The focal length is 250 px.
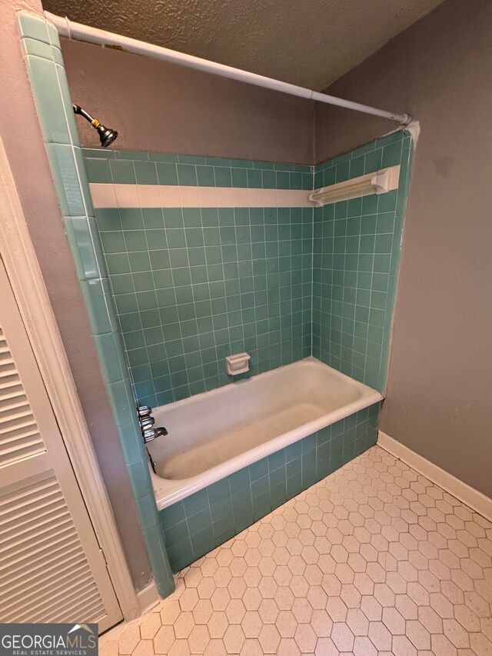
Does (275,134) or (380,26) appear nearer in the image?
(380,26)

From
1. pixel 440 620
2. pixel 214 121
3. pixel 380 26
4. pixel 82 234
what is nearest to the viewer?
pixel 82 234

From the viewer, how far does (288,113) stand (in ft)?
5.40

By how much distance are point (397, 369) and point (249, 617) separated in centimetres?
138

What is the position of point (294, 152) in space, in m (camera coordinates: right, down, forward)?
(0.33, -1.19, 1.72)

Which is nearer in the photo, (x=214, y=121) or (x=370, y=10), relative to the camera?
(x=370, y=10)

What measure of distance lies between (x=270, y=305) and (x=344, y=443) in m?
1.03

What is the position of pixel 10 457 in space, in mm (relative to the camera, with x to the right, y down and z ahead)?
(-617, 340, 667)

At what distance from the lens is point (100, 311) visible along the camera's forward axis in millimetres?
700

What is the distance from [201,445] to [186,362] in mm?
583

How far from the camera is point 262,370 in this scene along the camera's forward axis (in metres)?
2.01

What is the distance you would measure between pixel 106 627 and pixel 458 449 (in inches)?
69.2

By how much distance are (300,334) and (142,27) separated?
75.2 inches

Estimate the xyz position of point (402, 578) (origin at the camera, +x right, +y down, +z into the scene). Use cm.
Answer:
(65, 105, 106)

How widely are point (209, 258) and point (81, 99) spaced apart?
0.94m

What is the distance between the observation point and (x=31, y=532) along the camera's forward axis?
0.73 m

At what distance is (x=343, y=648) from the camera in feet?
2.93

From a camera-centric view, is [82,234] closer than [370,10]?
Yes

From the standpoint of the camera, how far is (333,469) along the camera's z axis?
62.1 inches

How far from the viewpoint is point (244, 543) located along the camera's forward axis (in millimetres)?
1244

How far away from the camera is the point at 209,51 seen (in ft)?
4.09

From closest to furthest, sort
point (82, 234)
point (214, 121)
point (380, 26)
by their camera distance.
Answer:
1. point (82, 234)
2. point (380, 26)
3. point (214, 121)

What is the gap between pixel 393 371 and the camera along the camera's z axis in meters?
1.58
